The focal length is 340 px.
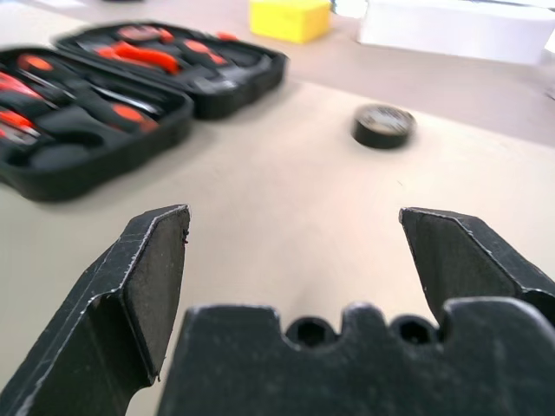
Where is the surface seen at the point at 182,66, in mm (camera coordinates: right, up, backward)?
(-95, 143, -350)

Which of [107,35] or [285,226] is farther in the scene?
[107,35]

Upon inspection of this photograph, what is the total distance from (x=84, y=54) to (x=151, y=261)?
14.49 inches

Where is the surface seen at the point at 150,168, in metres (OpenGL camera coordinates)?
(-0.090, 0.027, -0.246)

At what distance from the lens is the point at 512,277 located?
6.0cm

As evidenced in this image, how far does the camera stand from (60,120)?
250 mm

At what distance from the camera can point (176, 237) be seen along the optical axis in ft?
0.299

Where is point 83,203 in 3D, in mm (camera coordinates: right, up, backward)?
(-119, 1, -211)

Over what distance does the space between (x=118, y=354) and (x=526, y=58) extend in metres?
0.620

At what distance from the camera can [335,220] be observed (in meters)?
0.211

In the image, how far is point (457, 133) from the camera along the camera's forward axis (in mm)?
319

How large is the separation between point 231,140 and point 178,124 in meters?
0.046

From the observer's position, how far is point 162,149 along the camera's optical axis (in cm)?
25.6

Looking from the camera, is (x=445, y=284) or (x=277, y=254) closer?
(x=445, y=284)

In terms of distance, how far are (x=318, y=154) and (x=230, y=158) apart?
70 mm

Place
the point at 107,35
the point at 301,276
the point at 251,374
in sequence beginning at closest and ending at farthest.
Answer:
the point at 251,374 → the point at 301,276 → the point at 107,35

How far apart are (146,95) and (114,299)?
271 millimetres

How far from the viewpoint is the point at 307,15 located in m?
0.507

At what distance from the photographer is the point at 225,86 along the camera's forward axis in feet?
1.021

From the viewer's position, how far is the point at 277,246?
190mm

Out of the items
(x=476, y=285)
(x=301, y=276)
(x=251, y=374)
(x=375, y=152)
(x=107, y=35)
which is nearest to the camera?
(x=251, y=374)

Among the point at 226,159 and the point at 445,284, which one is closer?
the point at 445,284

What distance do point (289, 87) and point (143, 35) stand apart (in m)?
0.200
